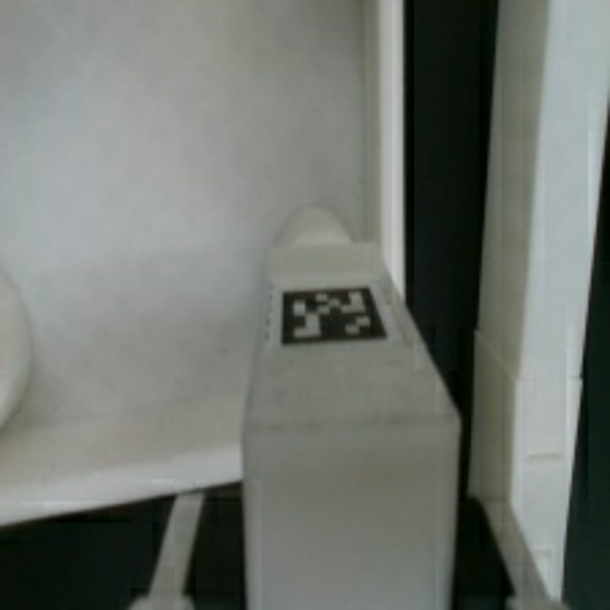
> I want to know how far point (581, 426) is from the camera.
About 16.9 cm.
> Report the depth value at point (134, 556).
About 16.5 cm.
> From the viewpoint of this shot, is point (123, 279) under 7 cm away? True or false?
False.
